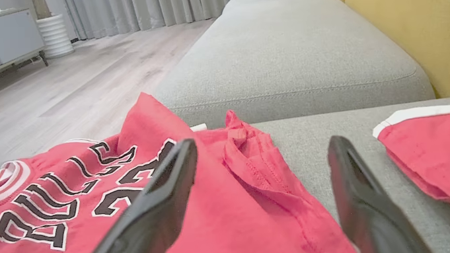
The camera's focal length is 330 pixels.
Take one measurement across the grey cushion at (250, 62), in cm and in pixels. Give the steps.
Real span ~ 48.7 cm
Endpoints: (170, 73), (394, 43)
Span in the image = sqrt((394 - 170)**2 + (73 - 43)**2) = 226 px
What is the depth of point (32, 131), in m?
1.49
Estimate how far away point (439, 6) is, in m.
0.57
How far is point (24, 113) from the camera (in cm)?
173.6
